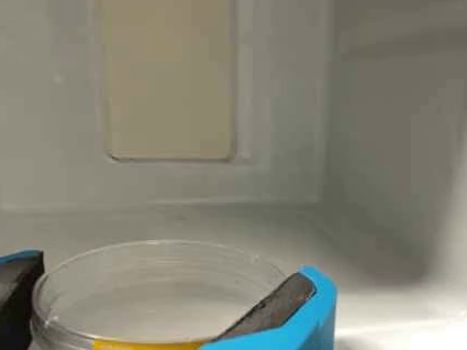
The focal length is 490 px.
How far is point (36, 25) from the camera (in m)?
0.342
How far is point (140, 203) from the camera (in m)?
0.394
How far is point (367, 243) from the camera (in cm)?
32.4
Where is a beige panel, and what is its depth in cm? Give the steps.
Location: (167, 67)
Edges: (101, 67), (236, 67)
Size in the image = 236 - 101 = 135 px
True size ~ 9.9 cm
Depth = focal length * true size / size in the image = 490 * 9.9 / 135 = 35.9 cm
